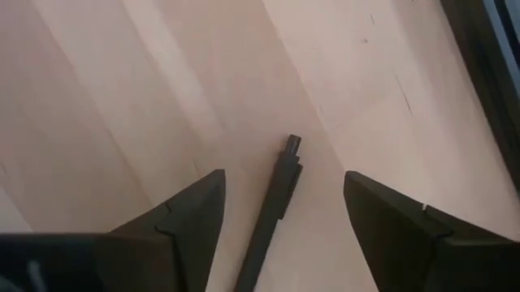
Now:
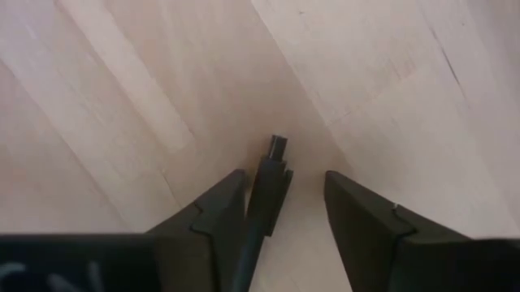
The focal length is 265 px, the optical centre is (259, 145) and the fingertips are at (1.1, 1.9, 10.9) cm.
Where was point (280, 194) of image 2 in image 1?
[292, 184]
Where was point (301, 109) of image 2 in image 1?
[309, 118]
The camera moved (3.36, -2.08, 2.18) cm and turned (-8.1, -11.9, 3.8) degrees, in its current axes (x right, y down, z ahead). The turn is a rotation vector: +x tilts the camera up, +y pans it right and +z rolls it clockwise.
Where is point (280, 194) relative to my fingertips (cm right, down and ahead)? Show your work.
Match in image 1: (292, 184)
Lens distortion: small
Without the rotation = (292, 184) rotated by (8.1, 11.9, -3.8) degrees = (351, 143)
Parallax in x = 351 - 280 = 71 px
Pixels from centre = 351 - 259 = 92 px
Depth = (focal length * move right - pixels from centre * move ahead) / parallax = (265 * 3.36 - 92 * 2.18) / 71 = (890.4 - 200.56) / 71 = 689.84 / 71 = 9.7 cm
Right of the camera = (x - centre x) * depth / focal length = (280 - 259) * 9.7 / 265 = 0.8 cm
Down from the camera = (y - centre y) * depth / focal length = (194 - 145) * 9.7 / 265 = 1.8 cm
From the fingertips = (right, down, depth) - fingertips = (0.8, 1.8, 9.7) - (1.1, 1.9, 10.9) = (-0.3, -0.1, -1.2) cm
Would closing now pinch that exact spot? yes
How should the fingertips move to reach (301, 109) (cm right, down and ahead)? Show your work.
Match in image 1: (309, 118)
Lens distortion: small
Without the rotation = (309, 118) rotated by (8.1, 11.9, -3.8) degrees = (368, 71)
Parallax in x = 368 - 301 = 67 px
Pixels from centre = 368 - 259 = 109 px
Depth = (focal length * move right - pixels from centre * move ahead) / parallax = (265 * 3.36 - 109 * 2.18) / 67 = (890.4 - 237.62) / 67 = 652.78 / 67 = 9.7 cm
Right of the camera = (x - centre x) * depth / focal length = (301 - 259) * 9.7 / 265 = 1.5 cm
Down from the camera = (y - centre y) * depth / focal length = (109 - 145) * 9.7 / 265 = -1.3 cm
From the fingertips = (right, down, depth) - fingertips = (1.5, -1.3, 9.7) - (1.1, 1.9, 10.9) = (0.4, -3.2, -1.2) cm
Would closing now pinch that exact spot? no
